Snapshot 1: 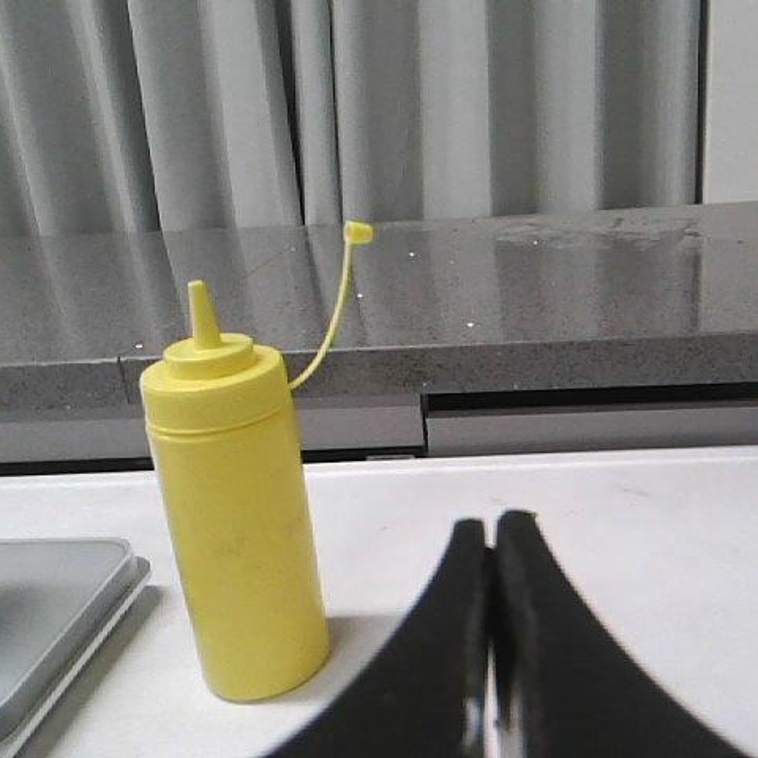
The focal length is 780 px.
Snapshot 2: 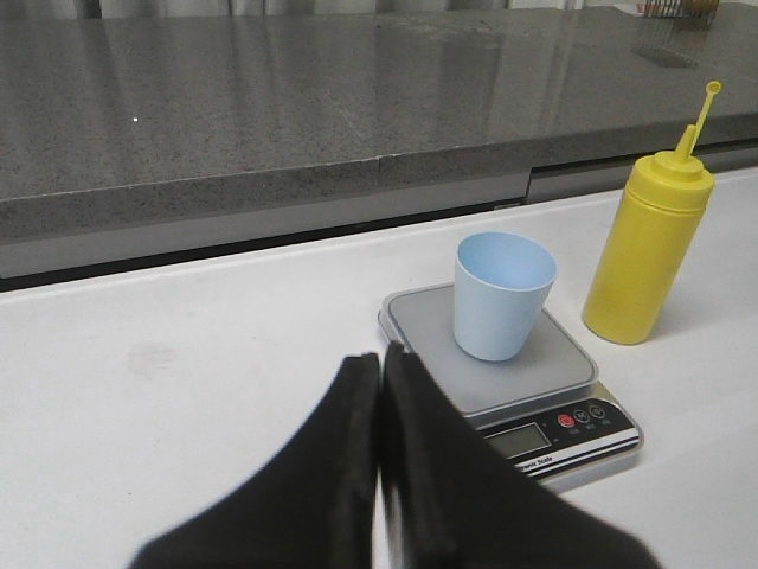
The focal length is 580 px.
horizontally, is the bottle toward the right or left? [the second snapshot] Right
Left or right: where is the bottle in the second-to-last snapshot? Left
